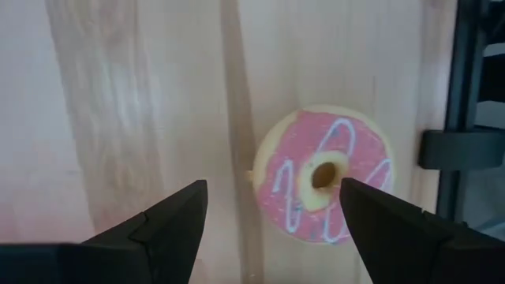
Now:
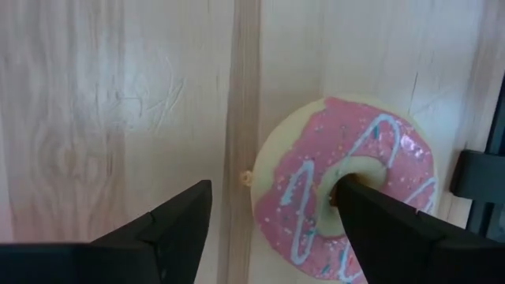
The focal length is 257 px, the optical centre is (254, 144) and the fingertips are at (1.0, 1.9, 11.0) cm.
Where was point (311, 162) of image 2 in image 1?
[290, 160]
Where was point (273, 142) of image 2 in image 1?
[263, 149]
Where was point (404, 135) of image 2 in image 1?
[358, 131]
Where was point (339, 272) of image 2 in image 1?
[324, 235]
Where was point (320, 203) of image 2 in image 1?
[302, 188]
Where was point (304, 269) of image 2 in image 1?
[296, 235]
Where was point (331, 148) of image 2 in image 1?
[303, 149]
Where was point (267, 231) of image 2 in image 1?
[267, 211]
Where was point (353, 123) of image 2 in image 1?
[318, 128]
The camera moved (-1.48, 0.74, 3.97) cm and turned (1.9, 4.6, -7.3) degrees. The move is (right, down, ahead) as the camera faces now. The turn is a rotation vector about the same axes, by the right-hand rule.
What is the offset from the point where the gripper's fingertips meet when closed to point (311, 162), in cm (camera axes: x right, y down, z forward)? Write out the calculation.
Same point in image 1: (290, 160)
Lens distortion: small
With the camera's turn undone = (290, 160) rotated by (-1.9, -4.6, 7.3) degrees = (266, 172)
Parallax in x = 266 - 311 = -45 px
Pixels from centre = 266 - 254 = 12 px
Depth = (focal length * move right - pixels from centre * move ahead) / parallax = (257 * (-1.48) - 12 * 3.97) / (-45) = (-380.36 - 47.64) / (-45) = -428 / (-45) = 9.5 cm
Right of the camera = (x - centre x) * depth / focal length = (311 - 254) * 9.5 / 257 = 2.1 cm
Down from the camera = (y - centre y) * depth / focal length = (162 - 144) * 9.5 / 257 = 0.7 cm
From the fingertips = (right, down, depth) - fingertips = (2.1, 0.7, 9.5) - (1.0, 1.9, 11.0) = (1.1, -1.2, -1.5) cm
Between the fingers? maybe
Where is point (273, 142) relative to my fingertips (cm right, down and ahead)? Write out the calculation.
Same point in image 1: (263, 149)
Lens distortion: small
With the camera's turn undone = (263, 149) rotated by (-1.9, -4.6, 7.3) degrees = (241, 157)
Parallax in x = 241 - 273 = -32 px
Pixels from centre = 241 - 254 = -13 px
Depth = (focal length * move right - pixels from centre * move ahead) / parallax = (257 * (-1.48) - (-13) * 3.97) / (-32) = (-380.36 - (-51.61)) / (-32) = -328.75 / (-32) = 10.3 cm
Right of the camera = (x - centre x) * depth / focal length = (273 - 254) * 10.3 / 257 = 0.8 cm
Down from the camera = (y - centre y) * depth / focal length = (142 - 144) * 10.3 / 257 = -0.1 cm
From the fingertips = (right, down, depth) - fingertips = (0.8, -0.1, 10.3) - (1.0, 1.9, 11.0) = (-0.2, -2.0, -0.7) cm
Between the fingers? no
